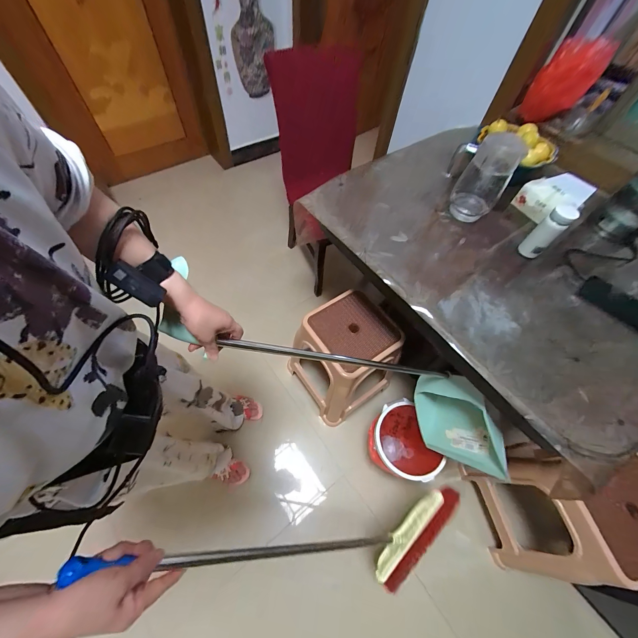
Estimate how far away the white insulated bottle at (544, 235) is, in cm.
71.7
